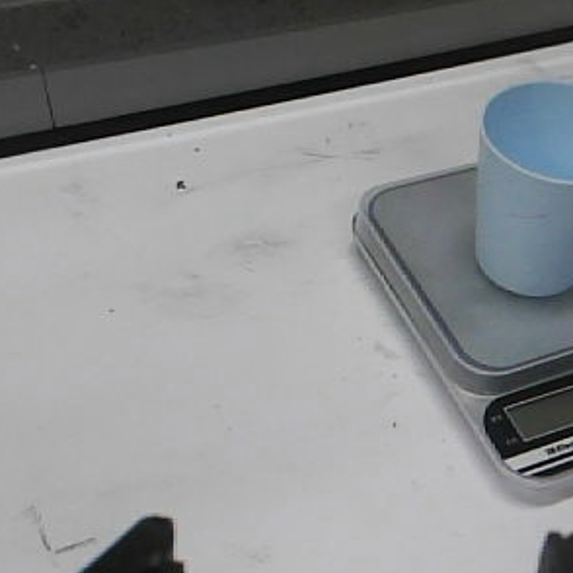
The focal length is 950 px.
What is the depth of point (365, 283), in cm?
53.3
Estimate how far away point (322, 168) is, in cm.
59.7
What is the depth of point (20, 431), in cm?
45.2
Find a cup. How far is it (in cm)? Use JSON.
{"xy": [560, 143], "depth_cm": 46.6}
